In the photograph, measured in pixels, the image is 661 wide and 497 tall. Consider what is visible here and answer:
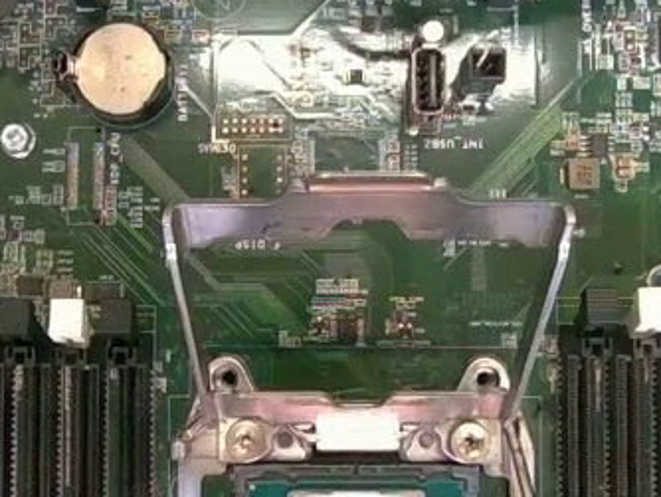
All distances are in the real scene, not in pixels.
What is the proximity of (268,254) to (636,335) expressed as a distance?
0.078 m

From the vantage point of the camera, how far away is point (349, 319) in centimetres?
16.9

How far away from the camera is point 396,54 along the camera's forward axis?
0.176 meters

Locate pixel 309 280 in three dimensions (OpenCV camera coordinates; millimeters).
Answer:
(-5, 7, 170)

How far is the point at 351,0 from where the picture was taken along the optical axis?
17.7 centimetres

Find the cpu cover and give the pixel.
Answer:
[369,200]

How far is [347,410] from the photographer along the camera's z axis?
163mm

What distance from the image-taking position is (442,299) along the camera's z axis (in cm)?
17.0

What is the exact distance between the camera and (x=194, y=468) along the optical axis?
163 mm

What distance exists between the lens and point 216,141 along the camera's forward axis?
0.569 ft

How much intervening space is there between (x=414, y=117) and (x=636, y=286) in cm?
6.0

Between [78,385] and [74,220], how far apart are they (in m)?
0.036

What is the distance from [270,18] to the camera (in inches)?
6.95

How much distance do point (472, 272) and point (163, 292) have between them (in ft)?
0.220

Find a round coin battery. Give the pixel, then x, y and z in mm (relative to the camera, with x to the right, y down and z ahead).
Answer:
[121,70], at (-44, -38, 169)

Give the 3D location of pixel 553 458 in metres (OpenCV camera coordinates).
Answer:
(0.047, 0.045, 0.165)

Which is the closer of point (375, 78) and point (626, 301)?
point (626, 301)
